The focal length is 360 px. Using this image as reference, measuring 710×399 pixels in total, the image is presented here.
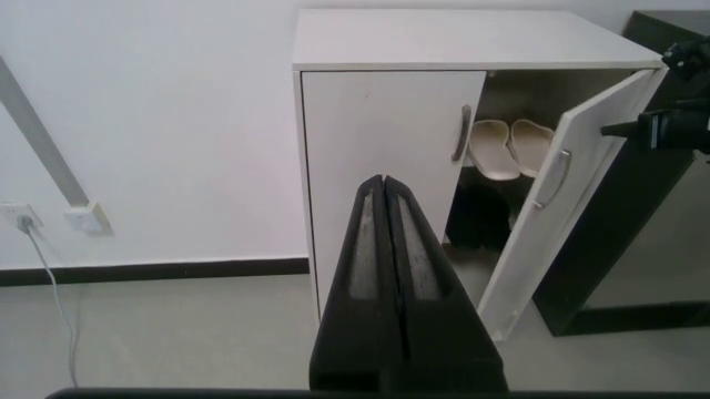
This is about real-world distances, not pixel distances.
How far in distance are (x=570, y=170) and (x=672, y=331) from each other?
83.3cm

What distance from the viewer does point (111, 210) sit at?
0.827m

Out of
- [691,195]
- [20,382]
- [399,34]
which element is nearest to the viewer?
[399,34]

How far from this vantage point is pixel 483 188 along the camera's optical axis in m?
0.803

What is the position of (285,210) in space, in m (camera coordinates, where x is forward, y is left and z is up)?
(0.873, 0.163, -0.015)

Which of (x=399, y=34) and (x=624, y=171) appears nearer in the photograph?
(x=399, y=34)

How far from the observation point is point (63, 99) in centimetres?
64.8

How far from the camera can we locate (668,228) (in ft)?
2.156

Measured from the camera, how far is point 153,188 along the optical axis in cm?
79.9

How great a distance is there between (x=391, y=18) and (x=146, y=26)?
1.289 ft

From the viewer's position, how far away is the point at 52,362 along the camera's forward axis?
84.4cm

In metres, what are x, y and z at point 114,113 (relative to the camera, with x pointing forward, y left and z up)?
(0.675, 0.448, 0.169)

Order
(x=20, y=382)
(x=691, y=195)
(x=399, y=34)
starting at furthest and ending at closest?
(x=20, y=382), (x=691, y=195), (x=399, y=34)

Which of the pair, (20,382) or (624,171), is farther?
(20,382)

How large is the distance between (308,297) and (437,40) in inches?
28.42

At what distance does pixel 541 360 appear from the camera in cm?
89.0

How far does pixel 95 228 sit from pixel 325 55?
0.750 m

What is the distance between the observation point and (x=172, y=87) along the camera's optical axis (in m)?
0.651

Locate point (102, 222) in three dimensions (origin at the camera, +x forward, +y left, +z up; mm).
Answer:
(840, 585, -43)

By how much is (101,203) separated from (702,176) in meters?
1.150

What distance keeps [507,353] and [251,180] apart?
0.744 m

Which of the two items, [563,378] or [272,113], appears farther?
[563,378]

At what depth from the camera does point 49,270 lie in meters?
0.917
